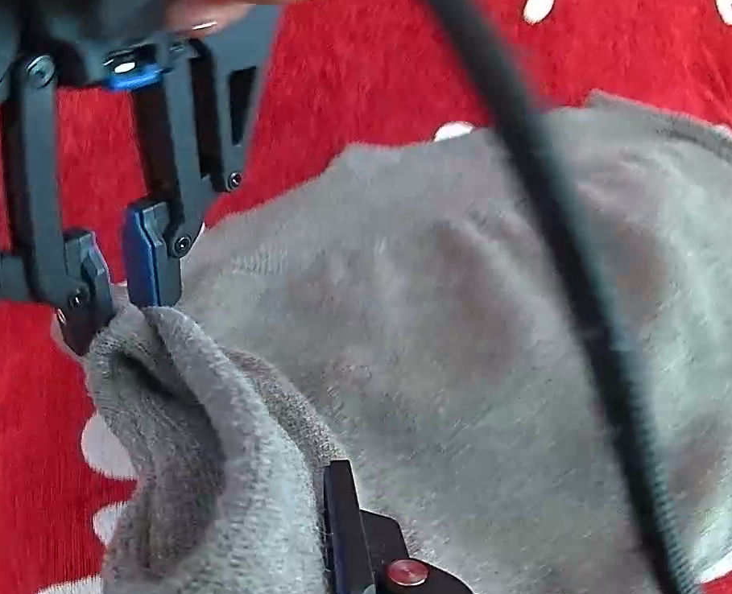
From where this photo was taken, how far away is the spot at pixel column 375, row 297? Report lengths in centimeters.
20.3cm.

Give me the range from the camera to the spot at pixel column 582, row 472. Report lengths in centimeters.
14.1cm.

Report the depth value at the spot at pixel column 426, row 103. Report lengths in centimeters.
34.2cm.

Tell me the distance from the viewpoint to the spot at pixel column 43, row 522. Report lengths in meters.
0.204m.

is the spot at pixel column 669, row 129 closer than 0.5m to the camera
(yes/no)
Yes.

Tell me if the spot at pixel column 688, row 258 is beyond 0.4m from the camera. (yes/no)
No.

